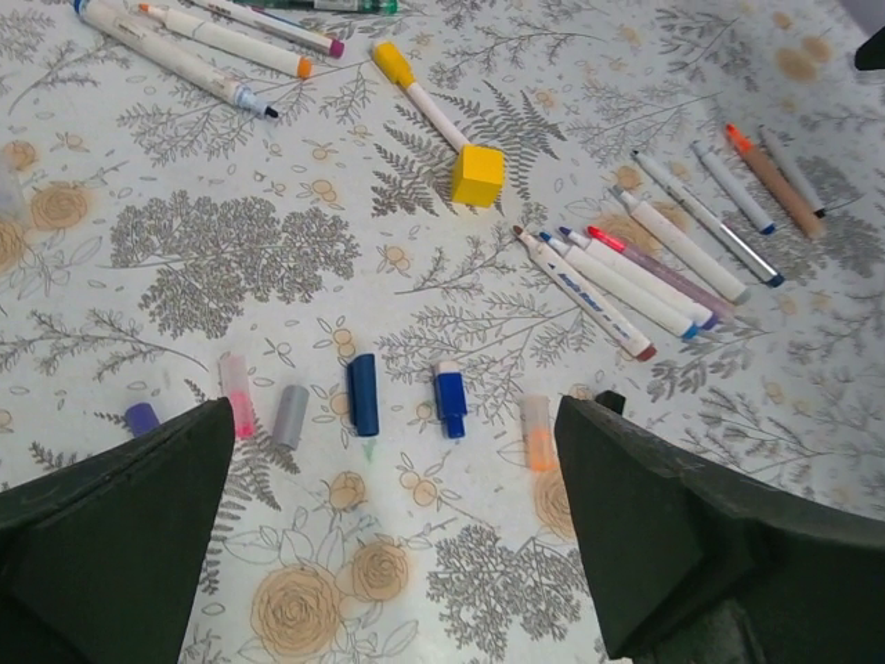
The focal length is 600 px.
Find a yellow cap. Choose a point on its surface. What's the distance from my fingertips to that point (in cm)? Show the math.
Where the fingertips would meet: pixel (390, 413), depth ≈ 14.9 cm
Yellow cap: pixel (386, 56), depth ≈ 38.9 cm
Ahead = object depth - fingertip depth = 38.9 - 14.9 = 24.0 cm
Right of the fingertips ≈ -0.6 cm
Down from the fingertips ≈ -20.4 cm
Total distance = √(ahead² + right² + down²) = √(24.0² + (-0.6)² + (-20.4)²) = 31.5 cm
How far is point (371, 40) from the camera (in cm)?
40.7
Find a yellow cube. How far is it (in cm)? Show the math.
Position in the image: (476, 186)
Edges: (472, 205), (483, 147)
Size in pixels = √((483 - 472)² + (205 - 147)²) = 59 px
Physical size ≈ 3.5 cm
Depth = focal length · physical size / size in pixels = 600 · 3.5 / 59 = 35.6 cm
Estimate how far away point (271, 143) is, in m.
0.357
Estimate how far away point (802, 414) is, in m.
0.364
